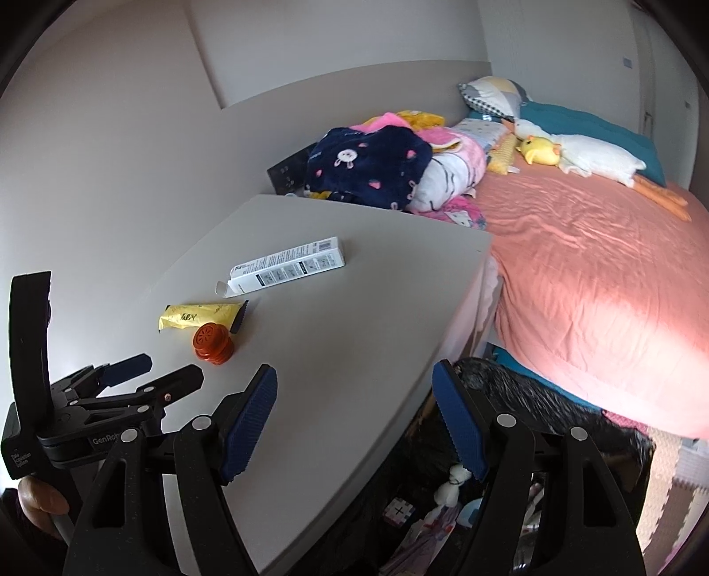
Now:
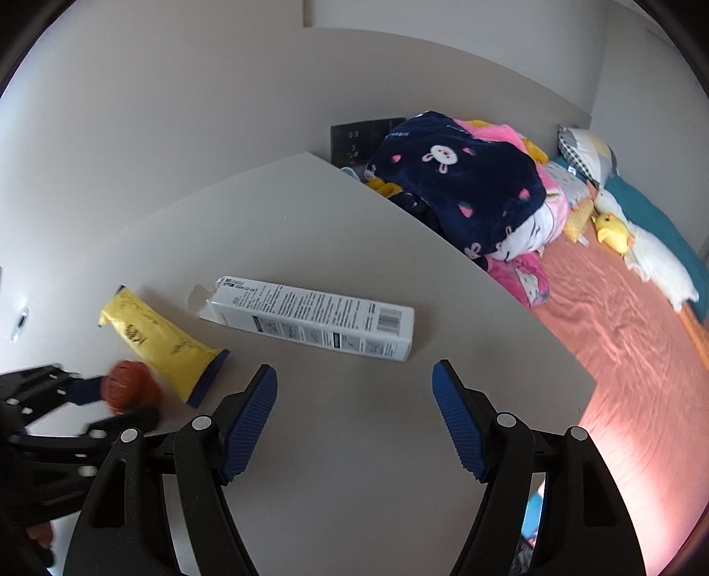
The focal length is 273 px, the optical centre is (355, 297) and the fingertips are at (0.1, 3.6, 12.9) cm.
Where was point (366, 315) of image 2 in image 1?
[312, 248]
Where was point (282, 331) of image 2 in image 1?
[274, 277]
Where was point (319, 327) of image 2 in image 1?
[291, 262]
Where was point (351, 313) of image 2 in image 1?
[305, 250]
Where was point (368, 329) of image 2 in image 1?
[315, 252]
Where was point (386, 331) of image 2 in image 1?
[324, 249]
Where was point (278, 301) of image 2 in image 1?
[266, 262]
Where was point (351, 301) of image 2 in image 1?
[304, 246]
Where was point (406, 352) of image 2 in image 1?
[341, 258]
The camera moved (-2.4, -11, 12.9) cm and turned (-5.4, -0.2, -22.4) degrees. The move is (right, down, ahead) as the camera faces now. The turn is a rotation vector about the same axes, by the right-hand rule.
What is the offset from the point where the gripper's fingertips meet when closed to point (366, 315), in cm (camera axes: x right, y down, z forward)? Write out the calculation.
Same point in image 1: (312, 248)
Lens distortion: small
Without the rotation = (312, 248) rotated by (5.4, 0.2, 22.4) degrees = (339, 209)
Shift in y = 209 - 315 = -106 px
Pixels from centre = 209 - 297 = -88 px
Depth = (focal length * move down - pixels from centre * move ahead) / shift = (273 * (-11) - (-88) * 12.9) / (-106) = (-3003 - (-1135.2)) / (-106) = -1867.8 / (-106) = 17.6 cm
Right of the camera = (x - centre x) * depth / focal length = (366 - 355) * 17.6 / 273 = 0.7 cm
Down from the camera = (y - centre y) * depth / focal length = (315 - 297) * 17.6 / 273 = 1.2 cm
From the fingertips = (right, down, depth) - fingertips = (0.7, 1.2, 17.6) - (0.1, 3.6, 12.9) = (0.6, -2.4, 4.7) cm
Between the fingers? no
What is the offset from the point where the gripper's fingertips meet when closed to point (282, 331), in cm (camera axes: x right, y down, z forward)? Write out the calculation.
Same point in image 1: (274, 277)
Lens distortion: small
Without the rotation = (274, 277) rotated by (5.4, 0.2, 22.4) degrees = (293, 222)
Shift in y = 222 - 331 = -109 px
Pixels from centre = 222 - 297 = -75 px
Depth = (focal length * move down - pixels from centre * move ahead) / shift = (273 * (-11) - (-75) * 12.9) / (-109) = (-3003 - (-967.5)) / (-109) = -2035.5 / (-109) = 18.7 cm
Right of the camera: about -5.1 cm
Down from the camera: about 2.4 cm
From the fingertips = (right, down, depth) - fingertips = (-5.1, 2.4, 18.7) - (0.1, 3.6, 12.9) = (-5.2, -1.2, 5.8) cm
Between the fingers? no
